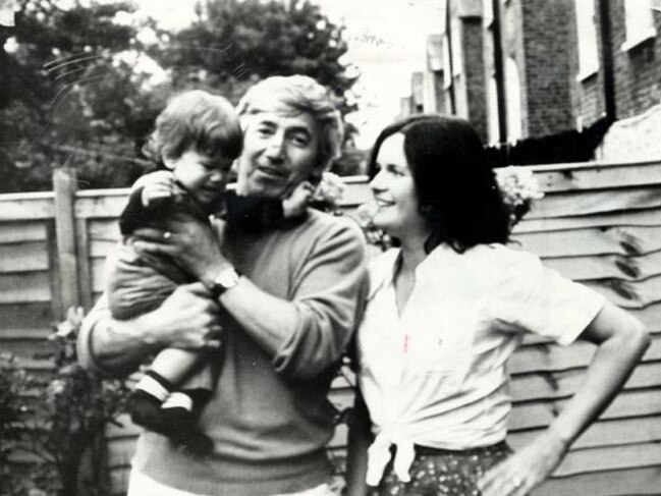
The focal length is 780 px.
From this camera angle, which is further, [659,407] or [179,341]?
[659,407]

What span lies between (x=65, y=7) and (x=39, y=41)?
0.28 ft

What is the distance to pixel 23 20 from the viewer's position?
1542 millimetres

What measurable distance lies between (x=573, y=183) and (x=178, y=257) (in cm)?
106

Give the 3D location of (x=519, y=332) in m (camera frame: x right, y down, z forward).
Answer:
(0.29, 0.13, 1.17)

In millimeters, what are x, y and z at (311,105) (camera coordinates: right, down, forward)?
(-29, -211, 1150)

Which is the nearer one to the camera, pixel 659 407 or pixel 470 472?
pixel 470 472

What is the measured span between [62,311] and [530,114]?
1220 millimetres

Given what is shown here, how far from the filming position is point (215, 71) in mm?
1455

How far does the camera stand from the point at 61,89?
4.89 feet

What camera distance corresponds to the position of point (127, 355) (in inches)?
44.8

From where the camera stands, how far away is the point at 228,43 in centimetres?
148

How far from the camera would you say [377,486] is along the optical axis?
1.20 metres

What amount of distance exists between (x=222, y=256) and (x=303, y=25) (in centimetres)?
64

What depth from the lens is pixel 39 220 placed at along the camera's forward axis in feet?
6.23

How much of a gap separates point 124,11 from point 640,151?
1158 millimetres

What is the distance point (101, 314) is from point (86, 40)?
2.02 feet

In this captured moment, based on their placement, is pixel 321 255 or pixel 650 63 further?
pixel 650 63

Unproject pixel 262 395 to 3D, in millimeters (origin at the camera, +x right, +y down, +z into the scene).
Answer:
(-97, 211, 1112)

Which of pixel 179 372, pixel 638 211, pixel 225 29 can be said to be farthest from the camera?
pixel 638 211

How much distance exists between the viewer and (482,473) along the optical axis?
114 centimetres

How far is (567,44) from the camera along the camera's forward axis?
1740mm

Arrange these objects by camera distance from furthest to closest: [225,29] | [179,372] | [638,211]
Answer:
[638,211], [225,29], [179,372]
